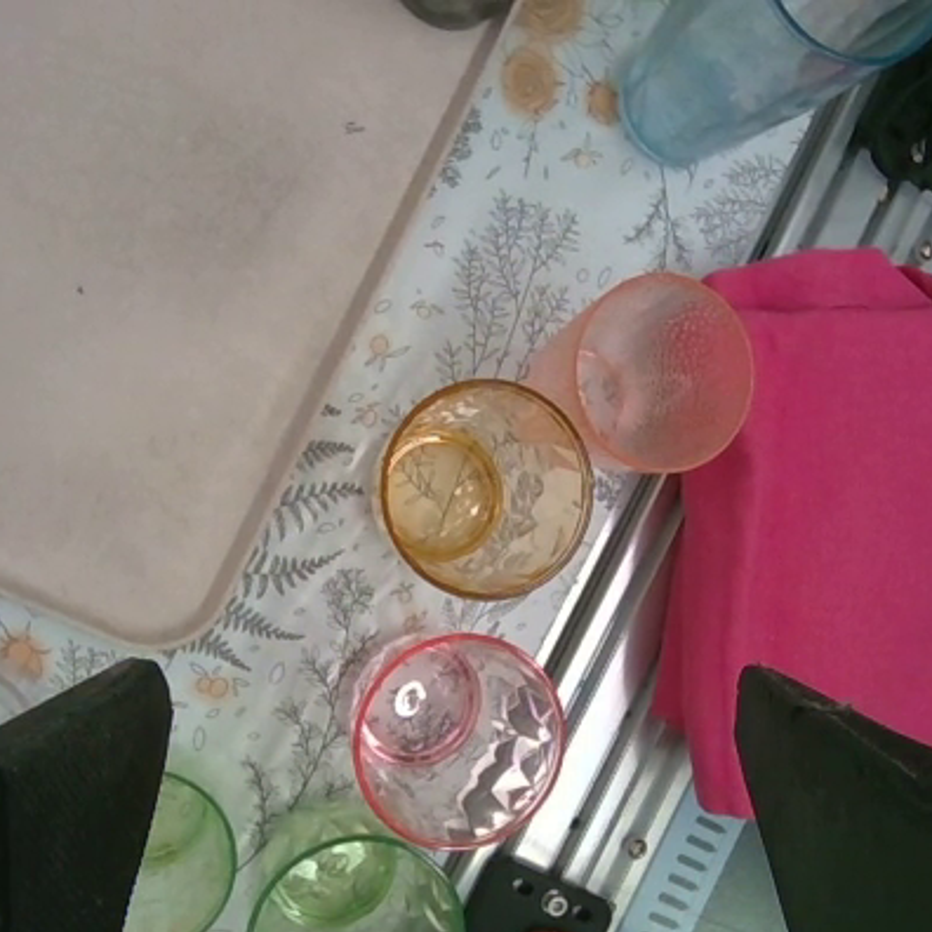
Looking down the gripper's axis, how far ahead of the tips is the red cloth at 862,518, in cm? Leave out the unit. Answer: 21.7
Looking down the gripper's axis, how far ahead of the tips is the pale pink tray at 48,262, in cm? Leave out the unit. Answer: 26.3
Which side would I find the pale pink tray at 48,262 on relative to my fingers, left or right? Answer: left
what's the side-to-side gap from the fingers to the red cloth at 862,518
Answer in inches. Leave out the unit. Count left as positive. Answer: -7.7
